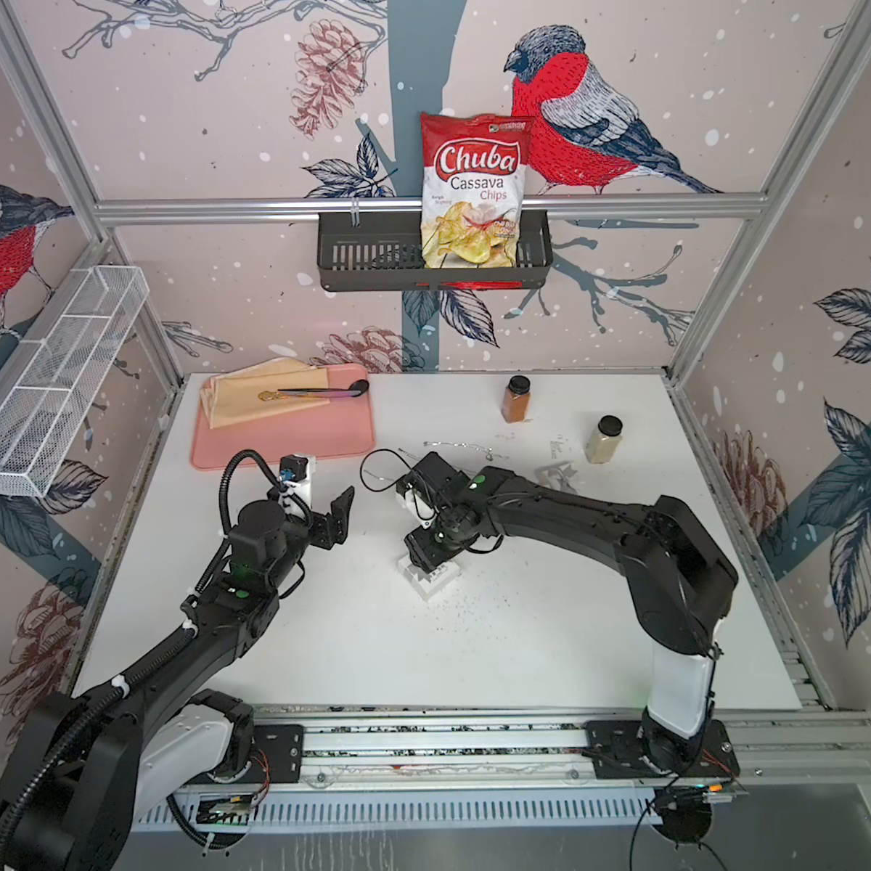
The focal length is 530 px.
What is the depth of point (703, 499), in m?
1.023
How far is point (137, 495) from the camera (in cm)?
108.3
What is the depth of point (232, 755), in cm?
65.4
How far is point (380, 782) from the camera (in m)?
0.728
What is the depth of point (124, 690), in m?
0.454
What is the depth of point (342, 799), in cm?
71.7
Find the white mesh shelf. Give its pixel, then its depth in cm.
(54, 375), 80.1 cm
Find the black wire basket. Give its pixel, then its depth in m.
(359, 251), 0.955 m
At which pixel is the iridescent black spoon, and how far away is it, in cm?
(361, 387), 118.7 cm
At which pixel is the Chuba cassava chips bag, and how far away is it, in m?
(474, 165), 0.845 m
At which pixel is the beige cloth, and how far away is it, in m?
(231, 398), 1.185 m
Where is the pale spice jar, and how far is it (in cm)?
(601, 447), 102.4 cm
